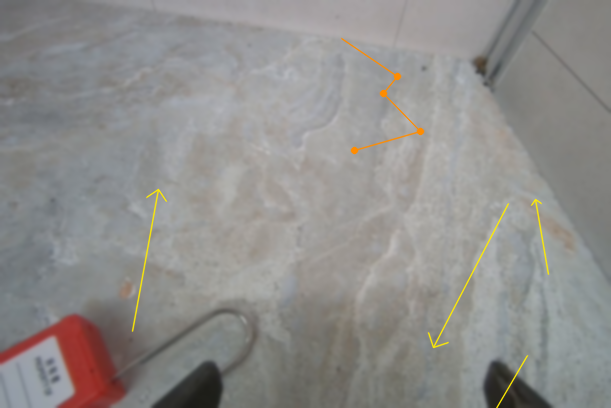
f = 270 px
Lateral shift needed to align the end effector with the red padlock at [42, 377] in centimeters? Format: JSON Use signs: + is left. {"left_cm": 12.8}
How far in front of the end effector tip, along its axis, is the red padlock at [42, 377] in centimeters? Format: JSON {"value_cm": 1.5}
